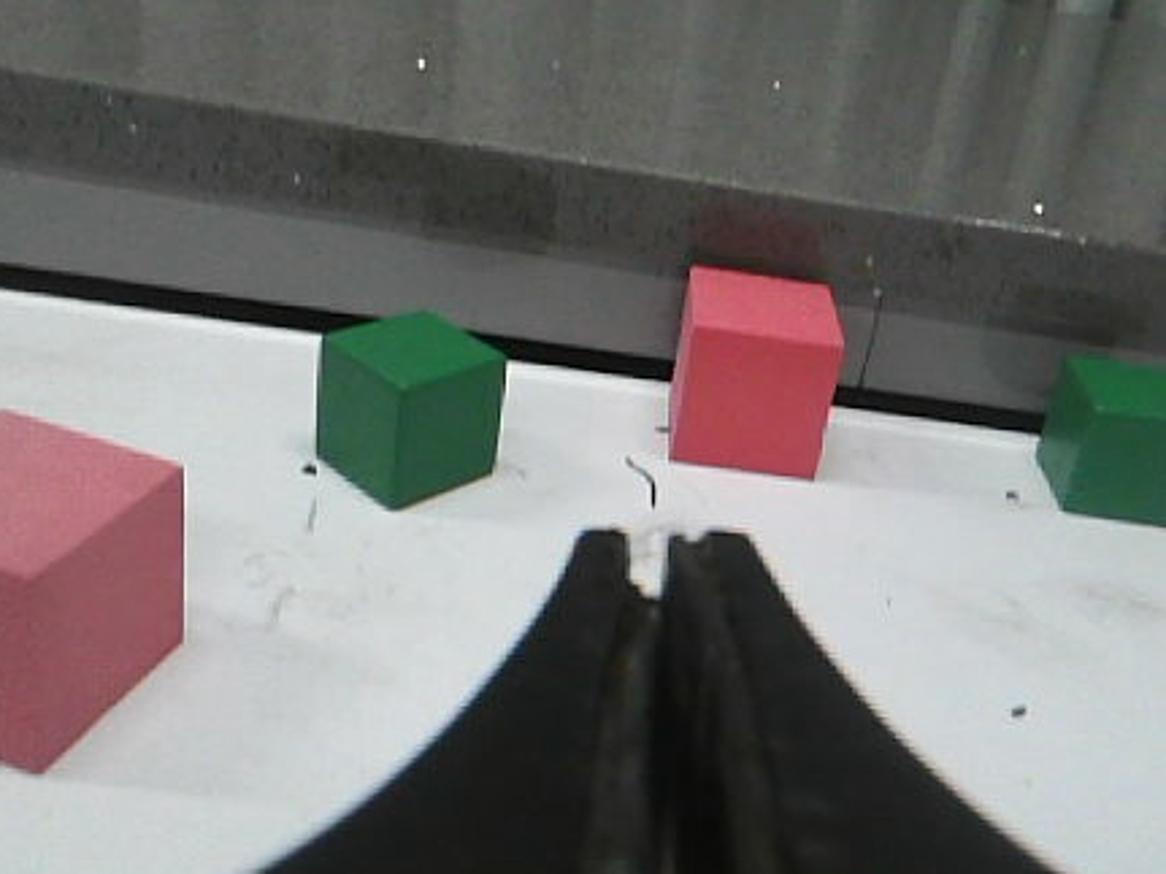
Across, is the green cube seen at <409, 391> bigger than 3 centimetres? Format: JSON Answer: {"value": true}
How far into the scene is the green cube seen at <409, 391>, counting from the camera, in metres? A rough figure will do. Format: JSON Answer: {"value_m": 0.45}
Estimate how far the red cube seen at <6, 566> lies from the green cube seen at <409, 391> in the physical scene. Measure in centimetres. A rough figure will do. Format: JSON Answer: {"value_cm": 15}
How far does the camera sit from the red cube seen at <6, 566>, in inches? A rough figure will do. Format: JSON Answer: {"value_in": 12}
